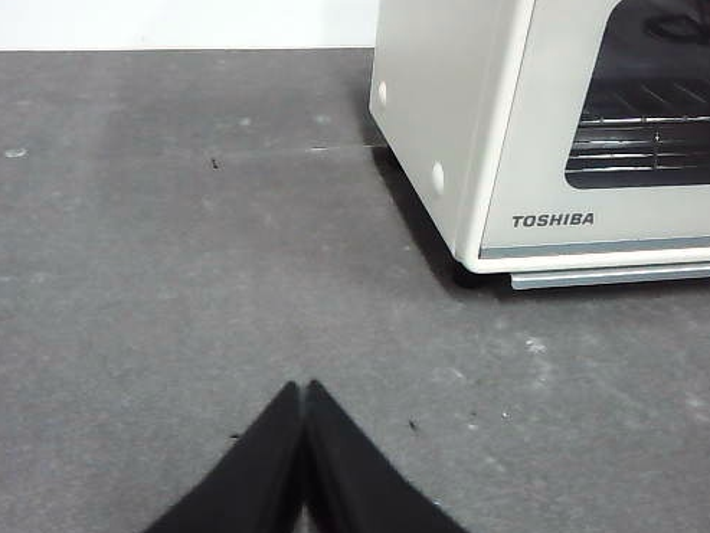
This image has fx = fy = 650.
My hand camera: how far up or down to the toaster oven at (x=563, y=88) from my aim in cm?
3.5 cm up
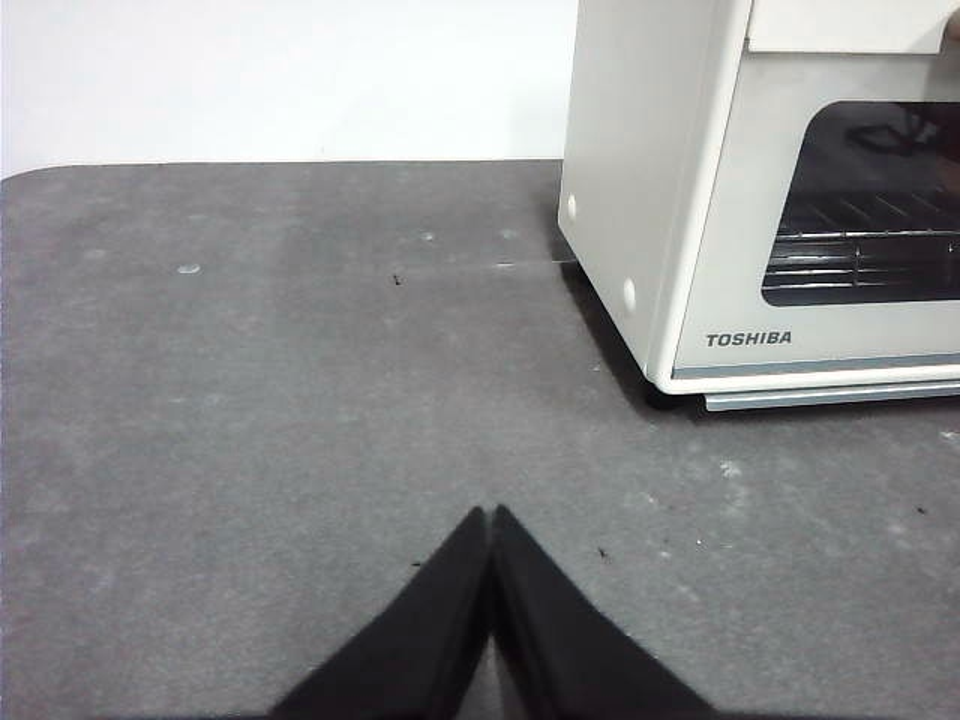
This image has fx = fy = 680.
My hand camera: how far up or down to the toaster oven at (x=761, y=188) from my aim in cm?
4.0 cm up
